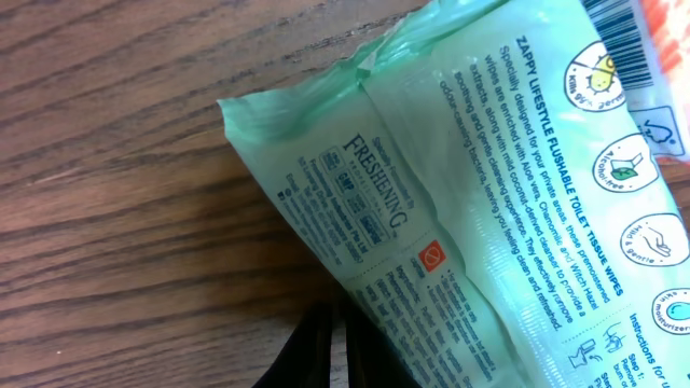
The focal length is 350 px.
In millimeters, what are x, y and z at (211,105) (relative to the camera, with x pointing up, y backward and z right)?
(23, -90, -34)

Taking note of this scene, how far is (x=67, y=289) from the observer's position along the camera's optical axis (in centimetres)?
9.8

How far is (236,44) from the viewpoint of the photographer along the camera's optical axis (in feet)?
0.29

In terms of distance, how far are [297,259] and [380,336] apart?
0.03 meters

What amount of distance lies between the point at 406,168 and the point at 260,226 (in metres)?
0.04

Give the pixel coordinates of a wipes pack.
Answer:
(486, 216)

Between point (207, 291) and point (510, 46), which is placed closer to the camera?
point (510, 46)

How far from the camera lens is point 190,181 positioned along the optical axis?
9.3cm

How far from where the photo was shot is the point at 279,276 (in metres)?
0.10

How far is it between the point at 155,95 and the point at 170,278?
5.0cm

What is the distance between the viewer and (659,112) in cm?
7.8

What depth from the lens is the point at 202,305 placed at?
0.10 meters

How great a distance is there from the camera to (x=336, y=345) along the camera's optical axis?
0.10 metres

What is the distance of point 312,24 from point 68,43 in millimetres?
61

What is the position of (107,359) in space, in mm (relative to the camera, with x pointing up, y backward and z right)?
(-49, -101, -69)

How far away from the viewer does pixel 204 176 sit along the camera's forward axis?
93mm

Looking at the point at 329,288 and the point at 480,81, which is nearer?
the point at 480,81
